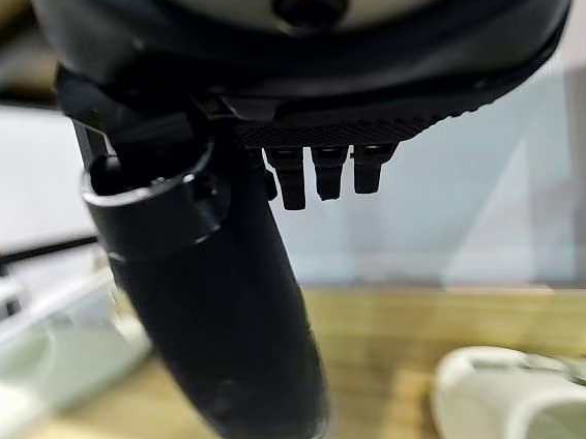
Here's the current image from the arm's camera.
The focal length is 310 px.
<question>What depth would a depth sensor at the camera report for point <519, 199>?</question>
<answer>237 mm</answer>
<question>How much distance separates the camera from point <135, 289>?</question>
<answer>62 mm</answer>
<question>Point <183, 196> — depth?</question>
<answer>56 mm</answer>
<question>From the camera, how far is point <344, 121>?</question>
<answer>63 mm</answer>
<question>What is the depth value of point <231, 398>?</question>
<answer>76 mm</answer>
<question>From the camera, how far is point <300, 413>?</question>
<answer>85 mm</answer>
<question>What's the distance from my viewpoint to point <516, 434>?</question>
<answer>153 mm</answer>
